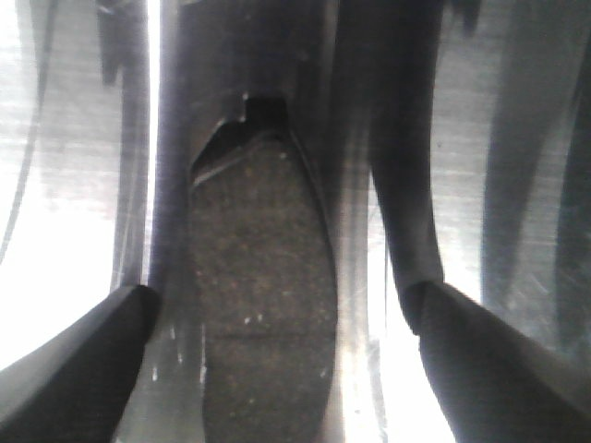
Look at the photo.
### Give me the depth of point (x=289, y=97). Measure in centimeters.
approx. 11.1 centimeters

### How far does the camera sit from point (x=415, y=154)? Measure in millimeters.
approx. 117 millimeters

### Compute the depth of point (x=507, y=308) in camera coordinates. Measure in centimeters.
approx. 13.3 centimeters

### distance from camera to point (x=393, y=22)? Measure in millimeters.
approx. 106 millimeters

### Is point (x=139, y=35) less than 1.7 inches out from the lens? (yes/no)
no

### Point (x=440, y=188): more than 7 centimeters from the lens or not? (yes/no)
yes

